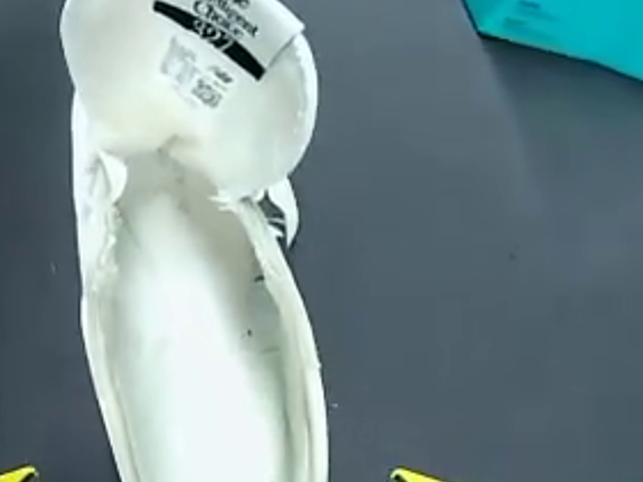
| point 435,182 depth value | 0.296 m |
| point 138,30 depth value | 0.113 m |
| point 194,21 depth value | 0.112 m |
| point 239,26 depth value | 0.110 m |
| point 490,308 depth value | 0.280 m |
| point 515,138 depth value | 0.326 m |
